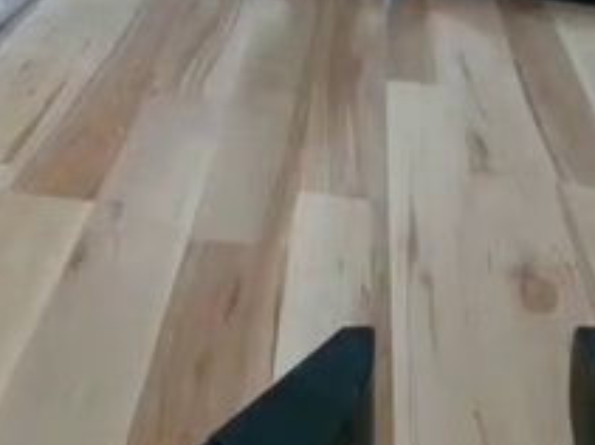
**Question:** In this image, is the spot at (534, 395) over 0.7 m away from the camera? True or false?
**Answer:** false

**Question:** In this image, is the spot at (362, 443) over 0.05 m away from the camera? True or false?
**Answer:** true

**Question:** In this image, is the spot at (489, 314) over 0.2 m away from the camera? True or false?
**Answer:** true

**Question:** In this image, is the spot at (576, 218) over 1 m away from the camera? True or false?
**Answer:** false

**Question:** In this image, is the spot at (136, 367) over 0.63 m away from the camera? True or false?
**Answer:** false

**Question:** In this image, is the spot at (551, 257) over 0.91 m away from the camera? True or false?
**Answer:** false

